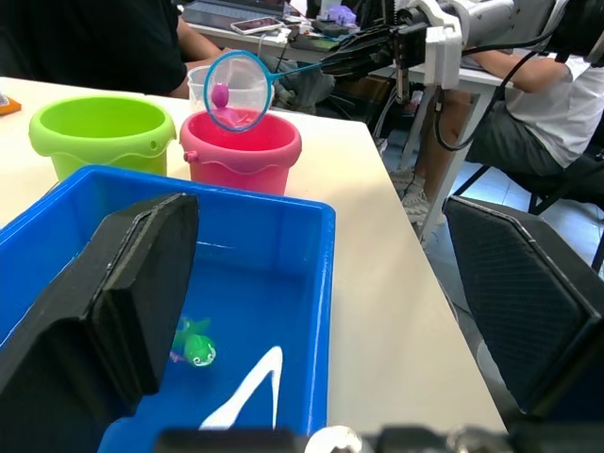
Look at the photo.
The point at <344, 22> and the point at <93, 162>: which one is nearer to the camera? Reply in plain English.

Between the point at <344, 22> and the point at <93, 162>, the one more in the foreground is the point at <93, 162>.

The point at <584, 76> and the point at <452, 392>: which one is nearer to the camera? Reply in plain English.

Between the point at <584, 76> and the point at <452, 392>, the one more in the foreground is the point at <452, 392>.

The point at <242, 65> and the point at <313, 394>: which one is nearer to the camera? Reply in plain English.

Between the point at <242, 65> and the point at <313, 394>, the one more in the foreground is the point at <313, 394>.

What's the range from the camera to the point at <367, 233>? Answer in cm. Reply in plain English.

Seen from the camera, the point at <367, 233> lies at a depth of 40.6 cm.

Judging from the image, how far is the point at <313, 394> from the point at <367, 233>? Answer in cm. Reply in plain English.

The vector from the point at <313, 394> to the point at <367, 233> has a length of 26.2 cm.

